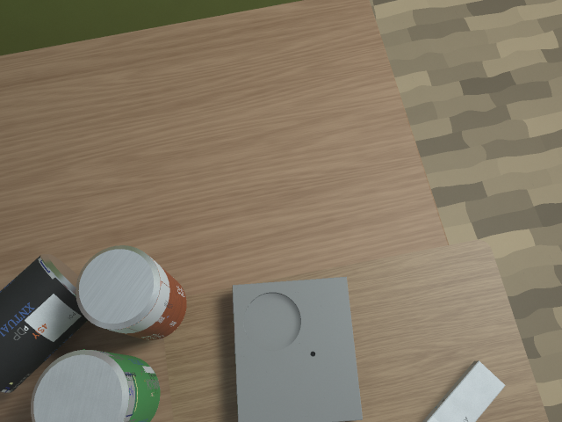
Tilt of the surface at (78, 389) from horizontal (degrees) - 0 degrees
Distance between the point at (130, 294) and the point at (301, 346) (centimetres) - 16.7cm
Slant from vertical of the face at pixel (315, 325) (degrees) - 90 degrees
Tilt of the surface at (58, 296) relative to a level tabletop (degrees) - 26 degrees
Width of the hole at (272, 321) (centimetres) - 5.4cm
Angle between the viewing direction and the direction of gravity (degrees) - 18 degrees
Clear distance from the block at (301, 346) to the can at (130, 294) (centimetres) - 4.8cm
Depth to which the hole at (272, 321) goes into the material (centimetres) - 0.5cm
